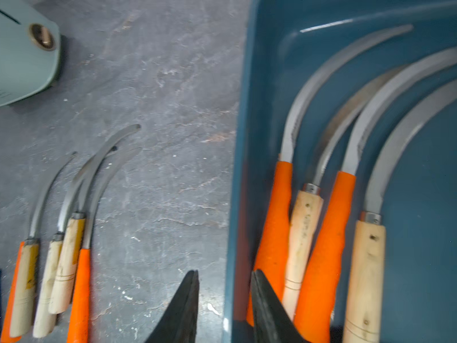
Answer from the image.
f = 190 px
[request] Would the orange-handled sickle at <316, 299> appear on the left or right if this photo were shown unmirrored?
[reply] Right
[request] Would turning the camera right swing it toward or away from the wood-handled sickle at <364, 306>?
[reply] Toward
